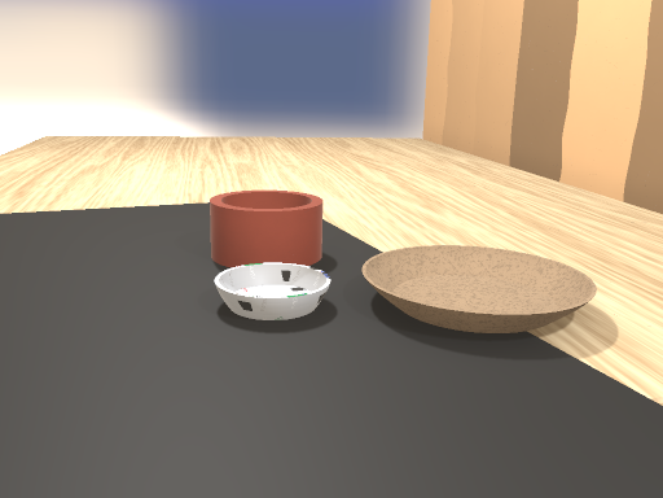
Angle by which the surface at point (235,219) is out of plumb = 0°
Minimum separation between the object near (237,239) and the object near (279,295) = 1.5 inches
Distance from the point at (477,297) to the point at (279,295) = 5.4 inches
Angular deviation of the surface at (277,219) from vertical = 0°
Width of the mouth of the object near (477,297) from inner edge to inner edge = 5.9 inches
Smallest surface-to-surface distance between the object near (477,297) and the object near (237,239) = 2.5 inches
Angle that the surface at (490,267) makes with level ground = 40°
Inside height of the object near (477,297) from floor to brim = 0.7 inches
